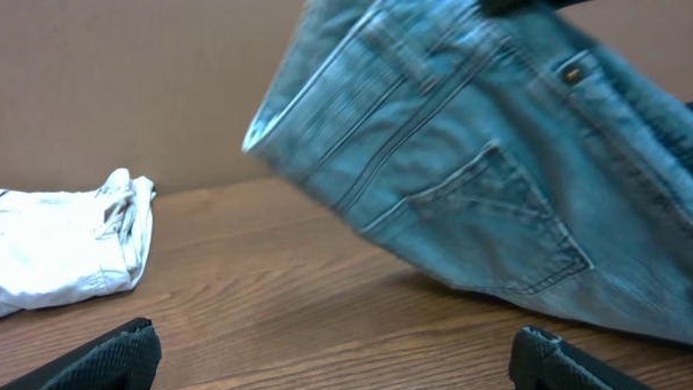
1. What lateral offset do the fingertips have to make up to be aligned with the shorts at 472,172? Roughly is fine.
For the fingers to line up with the shorts at 472,172, the hand should shift 3 in to the right.
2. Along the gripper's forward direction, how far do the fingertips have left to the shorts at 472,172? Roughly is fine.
For the fingertips to be even with the shorts at 472,172, the arm must advance 6 in.
